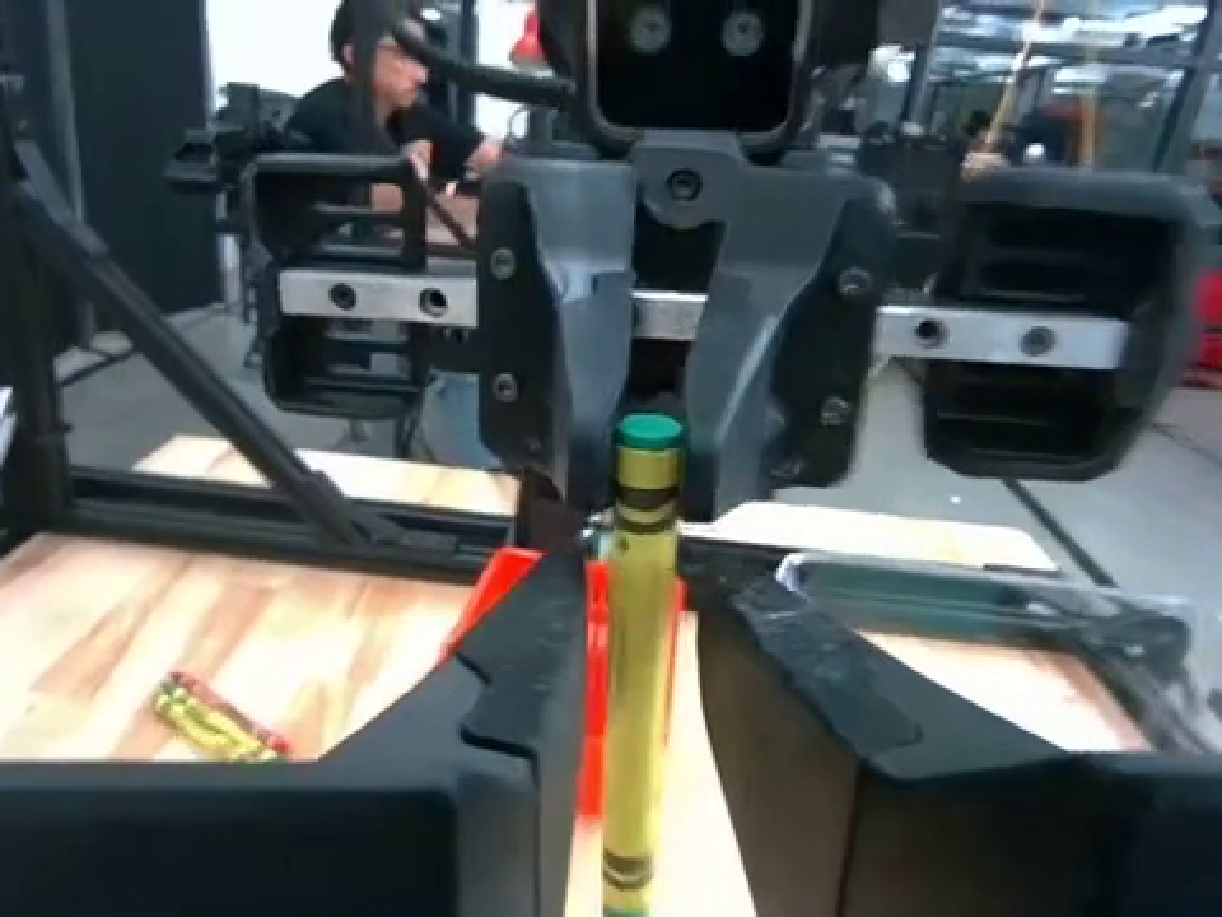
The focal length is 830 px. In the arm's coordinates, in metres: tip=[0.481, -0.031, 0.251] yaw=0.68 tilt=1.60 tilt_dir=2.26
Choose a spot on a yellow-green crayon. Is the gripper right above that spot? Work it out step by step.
Yellow-green crayon: pixel (642, 556)
Spot straight below the gripper: (643, 677)
Offset right in the picture ≈ -0.003 m
Offset up in the picture ≈ -0.005 m (measured parallel to the ground, though from here the point appears above the landing spot)
Picture right, in the arm's axes = (cos(yaw), sin(yaw)) = (cos(0.68), sin(0.68)) = (0.778, 0.629)
Picture up, in the arm's axes = (-sin(yaw), cos(yaw)) = (-0.629, 0.778)
Move = offset right × picture right + offset up × picture up = -0.003 × (0.778, 0.629) + (-0.005) × (-0.629, 0.778) = (0.001, -0.006) m
Goal = tip + move = (0.481, -0.031) + (0.001, -0.006) = (0.482, -0.037) m
Distance to move = √(0.001² + (-0.006)²) = 0.006 m
Lined up (within 0.02 m)? 0.006 < 0.02, so yes
